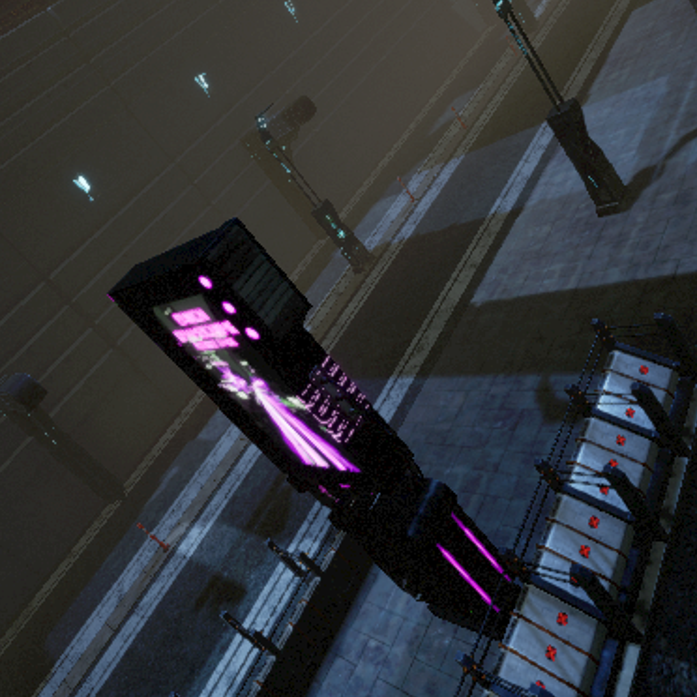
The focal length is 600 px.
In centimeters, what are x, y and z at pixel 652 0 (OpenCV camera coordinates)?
(992, -1156, 2012)

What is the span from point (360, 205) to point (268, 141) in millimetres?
7532

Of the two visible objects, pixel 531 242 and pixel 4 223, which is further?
pixel 4 223

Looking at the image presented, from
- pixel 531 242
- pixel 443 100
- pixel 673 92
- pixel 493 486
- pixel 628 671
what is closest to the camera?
pixel 628 671

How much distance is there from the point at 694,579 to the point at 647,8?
19396 millimetres

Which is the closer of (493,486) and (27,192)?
(493,486)

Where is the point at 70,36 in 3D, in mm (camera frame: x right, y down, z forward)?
(-8808, -9890, 17151)

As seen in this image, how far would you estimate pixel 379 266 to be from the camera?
59.1 feet

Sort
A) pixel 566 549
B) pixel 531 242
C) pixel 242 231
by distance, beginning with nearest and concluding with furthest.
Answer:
pixel 242 231, pixel 566 549, pixel 531 242

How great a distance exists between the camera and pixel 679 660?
7131mm

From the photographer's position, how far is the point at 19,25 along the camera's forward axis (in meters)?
16.1

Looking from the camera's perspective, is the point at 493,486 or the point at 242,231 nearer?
the point at 242,231

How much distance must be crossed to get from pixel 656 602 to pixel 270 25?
22795 millimetres

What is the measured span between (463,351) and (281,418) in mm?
6618

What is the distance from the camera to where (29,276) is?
16.3m

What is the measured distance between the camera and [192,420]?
18198 mm

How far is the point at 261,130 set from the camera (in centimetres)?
1599

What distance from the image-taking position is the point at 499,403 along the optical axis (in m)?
10.9

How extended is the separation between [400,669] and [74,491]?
12.1m

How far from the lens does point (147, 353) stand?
18621 millimetres

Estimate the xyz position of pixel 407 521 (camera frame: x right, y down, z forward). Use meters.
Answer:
(0.59, 1.84, 6.89)

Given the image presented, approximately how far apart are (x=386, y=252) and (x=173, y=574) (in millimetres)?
10784

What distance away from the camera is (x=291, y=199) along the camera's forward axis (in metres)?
22.2
